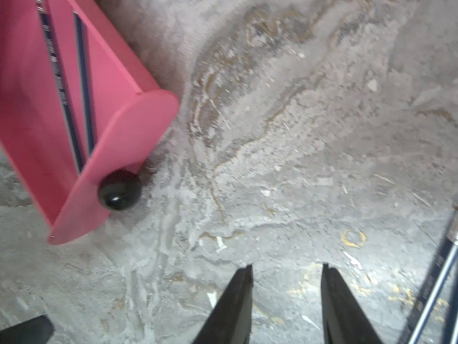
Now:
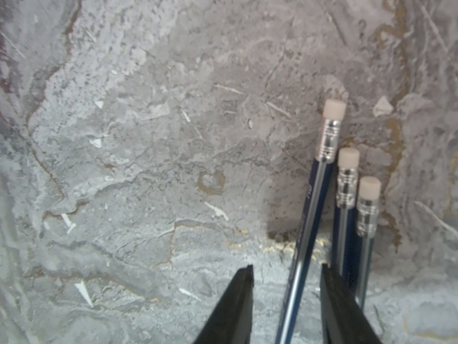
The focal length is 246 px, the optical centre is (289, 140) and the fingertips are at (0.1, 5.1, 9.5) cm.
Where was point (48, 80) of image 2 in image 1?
[243, 145]
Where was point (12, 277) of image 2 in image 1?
[153, 277]
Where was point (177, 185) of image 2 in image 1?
[324, 235]
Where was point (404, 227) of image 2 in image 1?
out of view
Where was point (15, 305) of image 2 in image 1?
[145, 299]
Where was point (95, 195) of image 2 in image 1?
[252, 228]
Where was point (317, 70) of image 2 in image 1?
[455, 180]
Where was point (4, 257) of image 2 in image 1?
[152, 259]
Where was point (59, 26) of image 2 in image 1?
[263, 116]
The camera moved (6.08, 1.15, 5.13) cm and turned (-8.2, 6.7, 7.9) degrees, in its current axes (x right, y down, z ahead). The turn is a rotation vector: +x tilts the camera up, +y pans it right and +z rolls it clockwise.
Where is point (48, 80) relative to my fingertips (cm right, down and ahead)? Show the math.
Match in image 1: (243, 145)
Lens distortion: small
Without the rotation = (243, 145) rotated by (8.2, -6.7, -7.9) degrees = (211, 118)
Parallax in x = 211 - 48 = 163 px
Pixels from centre = 211 - 289 = -78 px
Depth = (focal length · move right - pixels from centre · move ahead) / parallax = (246 · 6.08 - (-78) · 5.13) / 163 = (1495.68 - (-400.14)) / 163 = 1895.82 / 163 = 11.6 cm
Right of the camera ≈ -11.4 cm
Down from the camera ≈ -2.7 cm
Offset = (right, down, depth) - fingertips = (-11.4, -2.7, 11.6) - (0.1, 5.1, 9.5) = (-11.5, -7.8, 2.1) cm
Between the fingers? no
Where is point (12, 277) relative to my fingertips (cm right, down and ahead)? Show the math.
Match in image 1: (153, 277)
Lens distortion: small
Without the rotation = (153, 277) rotated by (8.2, -6.7, -7.9) degrees = (143, 260)
Parallax in x = 143 - 12 = 131 px
Pixels from centre = 143 - 289 = -146 px
Depth = (focal length · move right - pixels from centre · move ahead) / parallax = (246 · 6.08 - (-146) · 5.13) / 131 = (1495.68 - (-748.98)) / 131 = 2244.66 / 131 = 17.1 cm
Right of the camera ≈ -19.3 cm
Down from the camera ≈ 8.9 cm
Offset = (right, down, depth) - fingertips = (-19.3, 8.9, 17.1) - (0.1, 5.1, 9.5) = (-19.4, 3.8, 7.6) cm
Between the fingers? no
